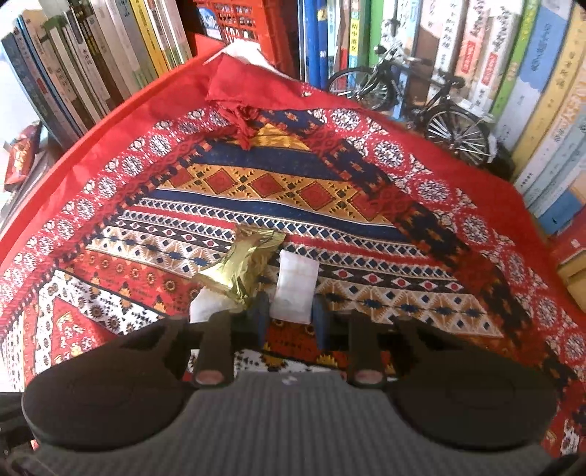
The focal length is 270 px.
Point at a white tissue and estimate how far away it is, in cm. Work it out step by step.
Pixel: (297, 271)
Opposite edges: (289, 321), (300, 256)
Apparent span = √((300 − 289)² + (321 − 256)²) = 66 px
Physical span ≈ 3.5 cm
Depth = focal length × physical span ÷ apparent span = 270 × 3.5 ÷ 66 = 14.3 cm
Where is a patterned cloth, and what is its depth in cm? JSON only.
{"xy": [405, 235], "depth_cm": 19.9}
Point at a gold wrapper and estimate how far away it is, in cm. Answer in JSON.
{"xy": [233, 276], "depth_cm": 16.8}
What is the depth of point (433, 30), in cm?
15.7
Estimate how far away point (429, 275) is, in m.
0.183
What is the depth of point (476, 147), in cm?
19.0
